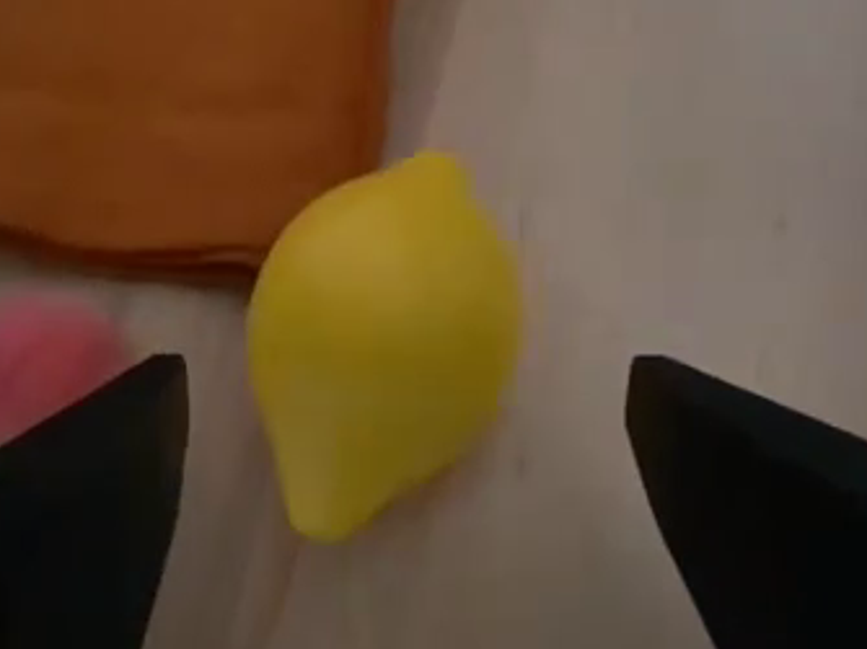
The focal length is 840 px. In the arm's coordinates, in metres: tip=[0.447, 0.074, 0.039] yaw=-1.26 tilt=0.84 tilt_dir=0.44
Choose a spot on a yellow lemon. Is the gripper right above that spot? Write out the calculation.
Yellow lemon: at (384, 340)
Going straight down, the gripper lands at: (419, 430)
Error right in the picture ≈ -0.004 m
Error up in the picture ≈ 0.011 m
Picture right, in the arm's axes = (cos(yaw), sin(yaw)) = (cos(-1.26), sin(-1.26)) = (0.306, -0.952)
Picture up, in the arm's axes = (-sin(yaw), cos(yaw)) = (0.952, 0.306)
Move = error right × picture right + error up × picture up = -0.004 × (0.306, -0.952) + 0.011 × (0.952, 0.306) = (0.009, 0.007) m
Target = tip + move = (0.447, 0.074) + (0.009, 0.007) = (0.456, 0.081) m
Length of the move = √(0.009² + 0.007²) = 0.011 m
Lined up (within 0.02 m)? 0.011 < 0.02, so yes
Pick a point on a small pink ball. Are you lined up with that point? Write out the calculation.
Small pink ball: at (34, 360)
Going straight down, the gripper lands at: (419, 430)
Error right in the picture ≈ -0.066 m
Error up in the picture ≈ 0.017 m
Picture right, in the arm's axes = (cos(yaw), sin(yaw)) = (cos(-1.26), sin(-1.26)) = (0.306, -0.952)
Picture up, in the arm's axes = (-sin(yaw), cos(yaw)) = (0.952, 0.306)
Move = error right × picture right + error up × picture up = -0.066 × (0.306, -0.952) + 0.017 × (0.952, 0.306) = (-0.004, 0.068) m
Target = tip + move = (0.447, 0.074) + (-0.004, 0.068) = (0.443, 0.142) m
Length of the move = √((-0.004)² + 0.068²) = 0.068 m
Lined up (within 0.02 m)? 0.068 ≥ 0.02, so no
